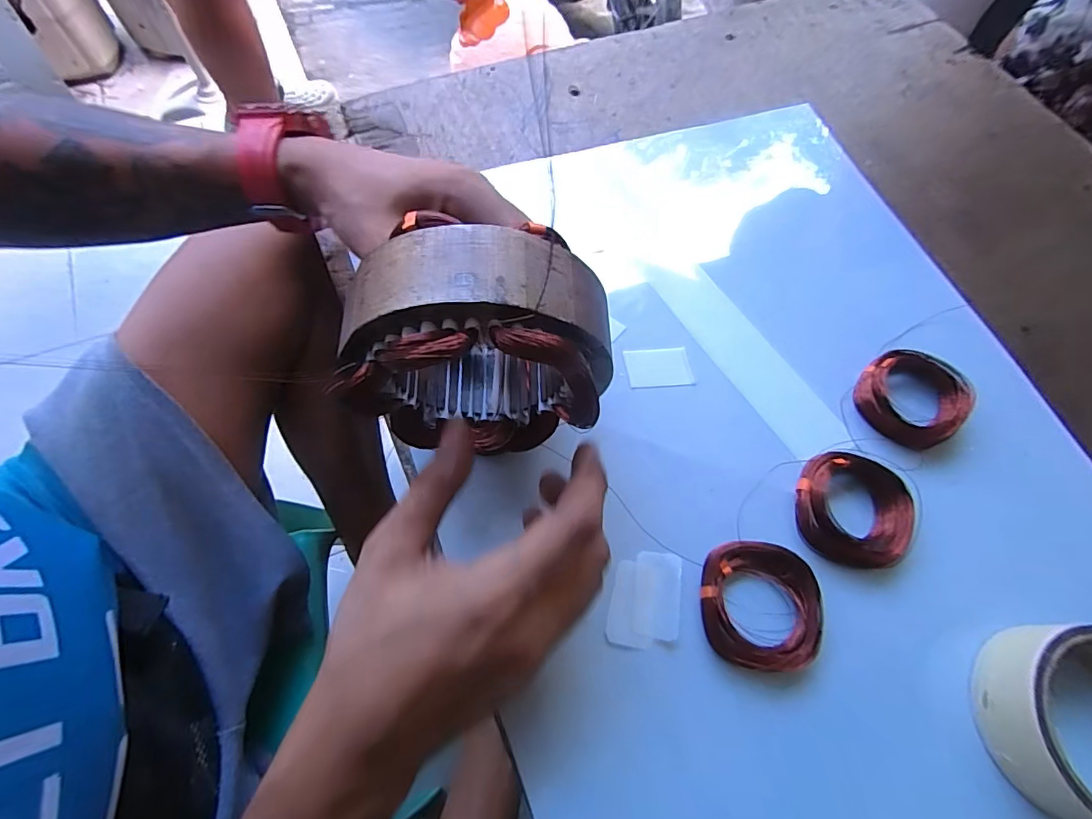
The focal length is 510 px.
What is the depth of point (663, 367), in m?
0.339
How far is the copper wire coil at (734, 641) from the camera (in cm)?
27.5
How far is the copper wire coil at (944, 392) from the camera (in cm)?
33.0
